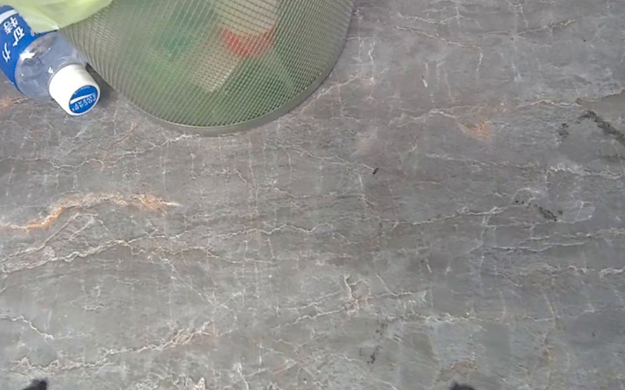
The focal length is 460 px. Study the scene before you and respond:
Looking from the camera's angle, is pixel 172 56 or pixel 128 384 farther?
pixel 128 384

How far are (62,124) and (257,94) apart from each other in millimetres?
176

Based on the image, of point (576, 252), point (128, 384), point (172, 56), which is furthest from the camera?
point (576, 252)

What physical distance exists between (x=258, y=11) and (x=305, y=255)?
0.515 feet

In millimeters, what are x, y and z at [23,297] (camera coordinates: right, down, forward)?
(-211, 69, 311)

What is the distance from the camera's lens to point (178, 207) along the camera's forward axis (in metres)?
0.33

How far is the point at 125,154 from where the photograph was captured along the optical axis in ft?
1.12

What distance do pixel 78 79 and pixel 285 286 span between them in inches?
8.07

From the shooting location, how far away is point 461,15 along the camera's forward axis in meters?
0.37

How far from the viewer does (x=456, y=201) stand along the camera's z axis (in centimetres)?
32.8

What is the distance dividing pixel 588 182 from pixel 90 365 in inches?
13.70

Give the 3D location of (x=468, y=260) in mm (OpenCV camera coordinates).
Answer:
(96, 37, 318)

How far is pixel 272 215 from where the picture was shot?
1.071ft

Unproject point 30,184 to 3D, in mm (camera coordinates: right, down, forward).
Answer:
(-225, -8, 335)

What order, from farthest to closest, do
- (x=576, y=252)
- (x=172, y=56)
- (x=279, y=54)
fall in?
(x=576, y=252)
(x=279, y=54)
(x=172, y=56)

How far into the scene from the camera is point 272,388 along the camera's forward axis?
29.6cm

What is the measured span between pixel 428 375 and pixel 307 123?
0.17 meters

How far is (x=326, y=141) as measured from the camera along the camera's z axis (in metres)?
0.34

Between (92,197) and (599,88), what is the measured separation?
37.3 cm

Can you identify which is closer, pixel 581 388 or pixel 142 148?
pixel 581 388

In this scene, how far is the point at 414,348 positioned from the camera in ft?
0.99

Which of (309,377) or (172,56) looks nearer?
(172,56)

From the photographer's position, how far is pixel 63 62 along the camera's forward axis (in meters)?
0.31
